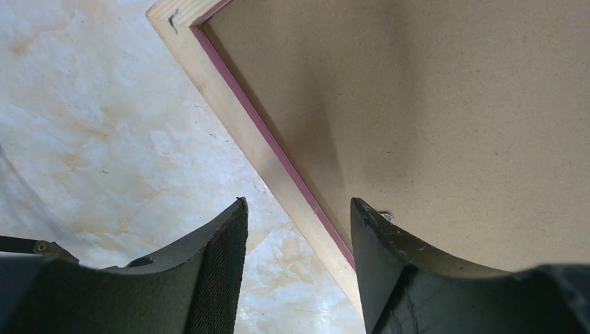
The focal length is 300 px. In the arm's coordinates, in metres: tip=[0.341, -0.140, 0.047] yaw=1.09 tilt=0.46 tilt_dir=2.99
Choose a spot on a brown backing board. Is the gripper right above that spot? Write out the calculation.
Brown backing board: pixel (421, 97)
Where the gripper would land: (306, 183)
Offset right in the image ≈ 0.054 m
Offset up in the image ≈ 0.052 m
Image right, in the arm's axes = (cos(yaw), sin(yaw)) = (cos(1.09), sin(1.09)) = (0.462, 0.887)
Image up, in the arm's axes = (-sin(yaw), cos(yaw)) = (-0.887, 0.462)
Move = offset right * image right + offset up * image up = 0.054 * (0.462, 0.887) + 0.052 * (-0.887, 0.462) = (-0.021, 0.072) m
Target = tip + move = (0.341, -0.140) + (-0.021, 0.072) = (0.320, -0.068) m
Distance to move = sqrt((-0.021)^2 + 0.072^2) = 0.075 m
Lined up (within 0.02 m)? 0.075 >= 0.02, so no
